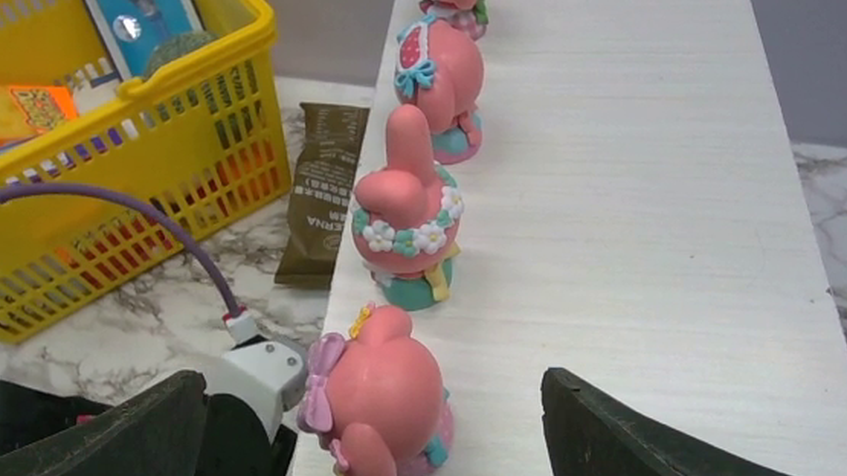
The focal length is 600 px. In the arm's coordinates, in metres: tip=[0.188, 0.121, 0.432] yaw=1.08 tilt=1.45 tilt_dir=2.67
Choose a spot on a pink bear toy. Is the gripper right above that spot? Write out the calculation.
Pink bear toy: pixel (376, 408)
Spot straight below the gripper: (382, 419)
Offset right in the image ≈ -0.001 m
Offset up in the image ≈ 0.003 m
Image right, in the arm's axes = (cos(yaw), sin(yaw)) = (cos(1.08), sin(1.08)) = (0.471, 0.882)
Image up, in the arm's axes = (-sin(yaw), cos(yaw)) = (-0.882, 0.471)
Move = offset right × image right + offset up × image up = -0.001 × (0.471, 0.882) + 0.003 × (-0.882, 0.471) = (-0.003, 0.001) m
Goal = tip + move = (0.188, 0.121) + (-0.003, 0.001) = (0.185, 0.122) m
Length of the move = √((-0.003)² + 0.001²) = 0.003 m
Lined up (within 0.02 m)? 0.003 < 0.02, so yes
